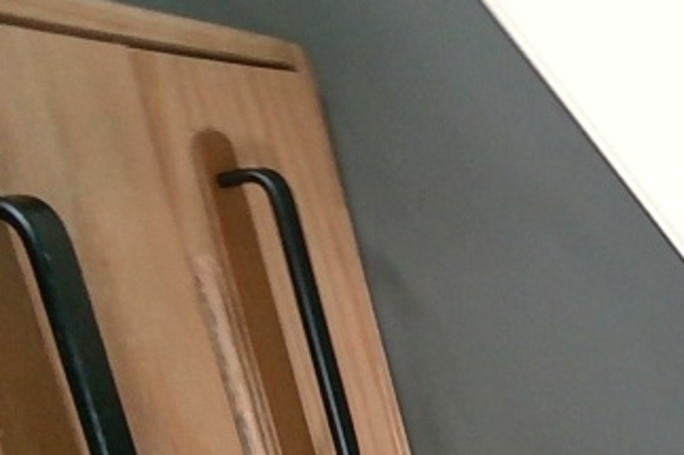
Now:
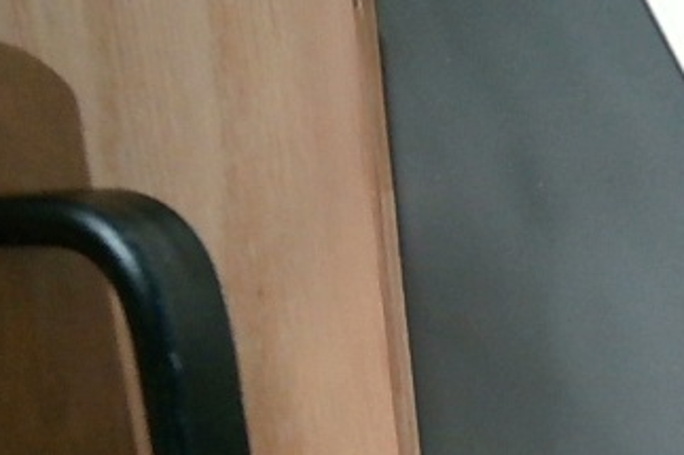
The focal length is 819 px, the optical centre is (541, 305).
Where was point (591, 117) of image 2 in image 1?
[485, 121]
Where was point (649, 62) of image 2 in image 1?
[518, 75]
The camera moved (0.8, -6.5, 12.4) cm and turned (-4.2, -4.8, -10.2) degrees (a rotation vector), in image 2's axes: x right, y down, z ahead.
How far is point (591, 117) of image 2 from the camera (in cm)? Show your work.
Match in image 1: (485, 121)
Lens distortion: small
Without the rotation = (485, 121) rotated by (4.2, 4.8, 10.2) degrees = (592, 56)
Parallax in y = 56 - 117 = -61 px
Pixels from centre = 56 - 305 = -249 px
Depth = (focal length * move down - pixels from centre * move ahead) / parallax = (819 * (-6.5) - (-249) * 12.4) / (-61) = (-5323.5 - (-3087.6)) / (-61) = -2235.9 / (-61) = 36.7 cm
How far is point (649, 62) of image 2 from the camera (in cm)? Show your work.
Match in image 1: (518, 75)
Lens distortion: small
Without the rotation = (518, 75) rotated by (4.2, 4.8, 10.2) degrees = (634, 14)
Parallax in y = 14 - 62 = -48 px
Pixels from centre = 14 - 305 = -291 px
Depth = (focal length * move down - pixels from centre * move ahead) / parallax = (819 * (-6.5) - (-291) * 12.4) / (-48) = (-5323.5 - (-3608.4)) / (-48) = -1715.1 / (-48) = 35.7 cm
